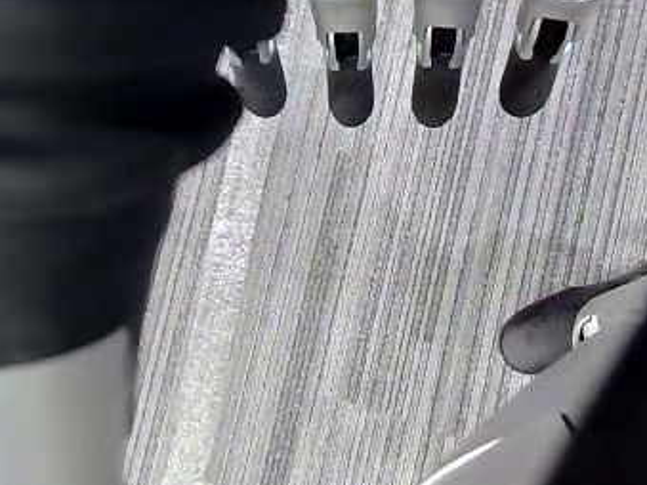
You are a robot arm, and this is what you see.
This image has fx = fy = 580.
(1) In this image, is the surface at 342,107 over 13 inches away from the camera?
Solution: No
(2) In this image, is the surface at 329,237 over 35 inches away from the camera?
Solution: No
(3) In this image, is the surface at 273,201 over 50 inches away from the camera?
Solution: No
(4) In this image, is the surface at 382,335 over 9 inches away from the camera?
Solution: Yes
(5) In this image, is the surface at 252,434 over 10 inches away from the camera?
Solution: Yes
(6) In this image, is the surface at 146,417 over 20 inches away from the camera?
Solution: Yes
